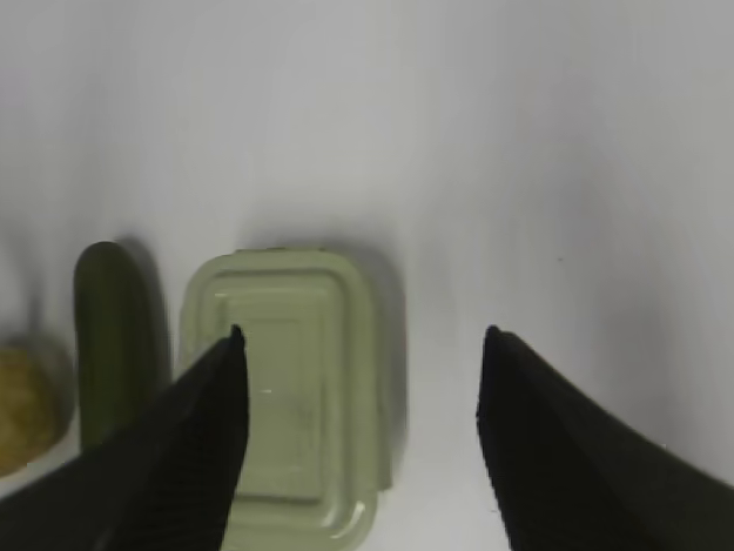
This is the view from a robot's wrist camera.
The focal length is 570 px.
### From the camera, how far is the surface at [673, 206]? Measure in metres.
0.317 metres

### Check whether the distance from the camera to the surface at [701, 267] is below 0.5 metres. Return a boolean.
True

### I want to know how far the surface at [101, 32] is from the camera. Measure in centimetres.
41.5 centimetres

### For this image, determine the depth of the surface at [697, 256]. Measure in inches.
12.2 inches

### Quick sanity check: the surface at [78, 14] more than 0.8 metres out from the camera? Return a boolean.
False

